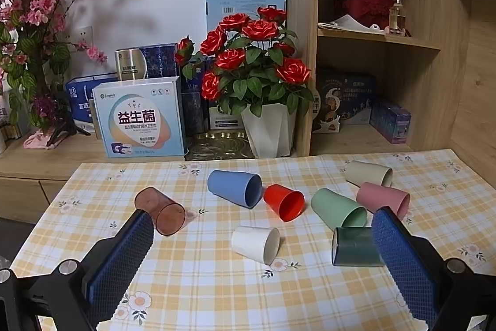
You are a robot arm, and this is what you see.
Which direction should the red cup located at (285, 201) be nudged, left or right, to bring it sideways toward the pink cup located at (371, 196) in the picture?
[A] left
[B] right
[B] right
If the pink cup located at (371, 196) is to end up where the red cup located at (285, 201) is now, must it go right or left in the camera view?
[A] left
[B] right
[A] left
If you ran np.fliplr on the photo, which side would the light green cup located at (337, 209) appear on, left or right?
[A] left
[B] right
[A] left
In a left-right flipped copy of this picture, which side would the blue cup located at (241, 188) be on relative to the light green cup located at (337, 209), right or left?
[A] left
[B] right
[B] right
